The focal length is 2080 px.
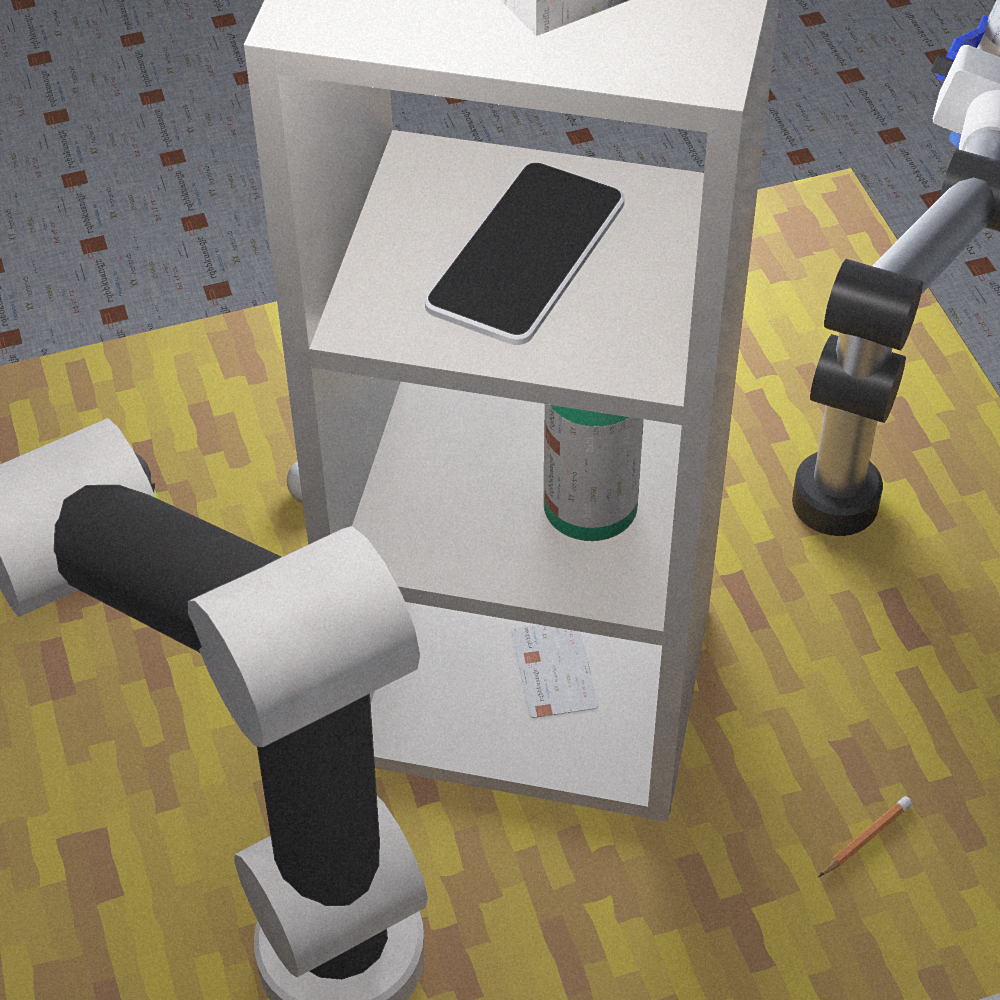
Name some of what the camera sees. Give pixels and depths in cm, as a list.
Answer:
- pencil (868, 834): 154.2 cm
- phone (525, 253): 127.7 cm

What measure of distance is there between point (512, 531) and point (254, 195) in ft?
5.83

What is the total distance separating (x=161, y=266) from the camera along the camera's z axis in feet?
9.87

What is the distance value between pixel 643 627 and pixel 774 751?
0.27 metres

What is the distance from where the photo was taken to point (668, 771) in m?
1.51

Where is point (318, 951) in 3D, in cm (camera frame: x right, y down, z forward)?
(-11.9, 29.7, 136.6)

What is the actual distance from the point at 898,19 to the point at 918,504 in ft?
5.93

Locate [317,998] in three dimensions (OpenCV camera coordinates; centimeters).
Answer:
(-12.6, 34.4, 143.3)

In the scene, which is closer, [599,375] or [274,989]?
[599,375]

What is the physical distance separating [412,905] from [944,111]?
87.4 centimetres

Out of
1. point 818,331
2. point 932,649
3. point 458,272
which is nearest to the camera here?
point 458,272

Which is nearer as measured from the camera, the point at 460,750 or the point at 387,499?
the point at 387,499

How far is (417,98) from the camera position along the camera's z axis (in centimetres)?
324.4

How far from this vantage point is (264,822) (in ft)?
5.13

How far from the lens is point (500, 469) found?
146.9 cm

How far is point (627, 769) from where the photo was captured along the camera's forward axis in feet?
5.15

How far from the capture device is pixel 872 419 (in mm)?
1631

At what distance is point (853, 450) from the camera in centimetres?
166.7
